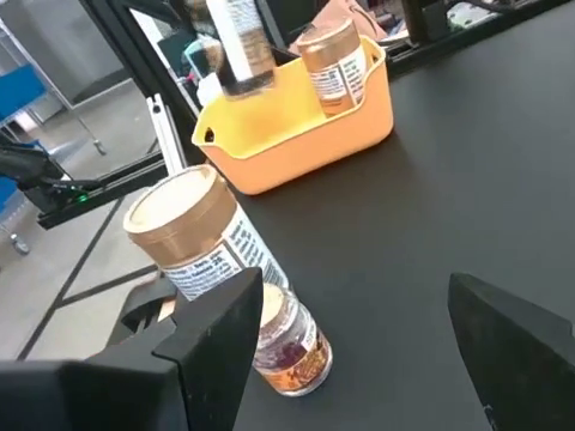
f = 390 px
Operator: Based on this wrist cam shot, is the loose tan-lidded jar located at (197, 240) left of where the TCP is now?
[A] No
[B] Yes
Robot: [B]
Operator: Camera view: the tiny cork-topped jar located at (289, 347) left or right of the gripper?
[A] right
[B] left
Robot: [B]
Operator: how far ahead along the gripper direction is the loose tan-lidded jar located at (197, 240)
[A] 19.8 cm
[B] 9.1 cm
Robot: [B]
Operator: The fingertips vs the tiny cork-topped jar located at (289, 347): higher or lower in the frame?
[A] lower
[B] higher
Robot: [B]
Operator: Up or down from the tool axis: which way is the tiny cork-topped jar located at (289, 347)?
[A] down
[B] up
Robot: [A]
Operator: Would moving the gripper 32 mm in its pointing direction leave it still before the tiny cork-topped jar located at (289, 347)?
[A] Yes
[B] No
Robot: [A]
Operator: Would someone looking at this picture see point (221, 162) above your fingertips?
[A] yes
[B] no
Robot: [A]
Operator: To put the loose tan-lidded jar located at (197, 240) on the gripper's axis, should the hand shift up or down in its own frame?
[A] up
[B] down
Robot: [B]
